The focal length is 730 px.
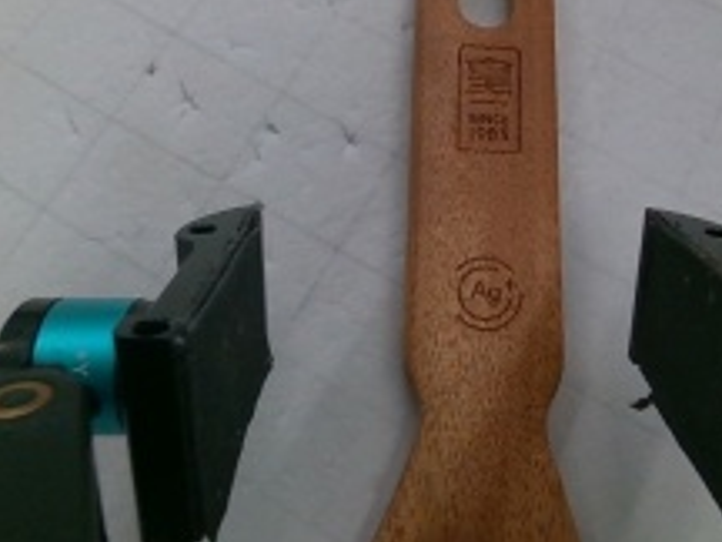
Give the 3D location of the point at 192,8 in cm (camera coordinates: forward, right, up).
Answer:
(13.6, -3.2, 5.0)

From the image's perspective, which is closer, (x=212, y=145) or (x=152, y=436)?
(x=152, y=436)

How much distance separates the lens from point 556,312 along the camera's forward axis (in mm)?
115

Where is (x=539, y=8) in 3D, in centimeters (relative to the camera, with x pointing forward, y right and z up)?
(12.7, 3.2, 4.7)

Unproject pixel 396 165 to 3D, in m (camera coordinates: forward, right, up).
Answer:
(0.129, 0.006, 0.019)

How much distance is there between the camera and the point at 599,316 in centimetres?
12.2

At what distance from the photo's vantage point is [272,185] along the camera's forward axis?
128 millimetres

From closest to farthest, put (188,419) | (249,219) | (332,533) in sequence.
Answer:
(188,419)
(249,219)
(332,533)

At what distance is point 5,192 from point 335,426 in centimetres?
7.0

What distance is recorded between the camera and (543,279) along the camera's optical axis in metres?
0.116

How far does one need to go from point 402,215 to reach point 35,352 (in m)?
0.067

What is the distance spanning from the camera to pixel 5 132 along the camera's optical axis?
0.130 meters

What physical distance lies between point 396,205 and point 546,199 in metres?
0.026

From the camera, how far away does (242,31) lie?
5.29 inches

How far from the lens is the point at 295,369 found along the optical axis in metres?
0.120

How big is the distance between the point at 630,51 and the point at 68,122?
0.343ft

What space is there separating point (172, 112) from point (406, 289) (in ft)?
0.176

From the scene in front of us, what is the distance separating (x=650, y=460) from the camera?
11.7 centimetres

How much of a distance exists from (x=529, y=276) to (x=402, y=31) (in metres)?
0.053

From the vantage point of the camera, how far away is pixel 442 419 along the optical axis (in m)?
0.111

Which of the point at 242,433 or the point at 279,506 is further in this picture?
the point at 279,506

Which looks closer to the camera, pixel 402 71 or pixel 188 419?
pixel 188 419

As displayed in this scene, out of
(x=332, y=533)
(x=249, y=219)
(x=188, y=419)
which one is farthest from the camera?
(x=332, y=533)
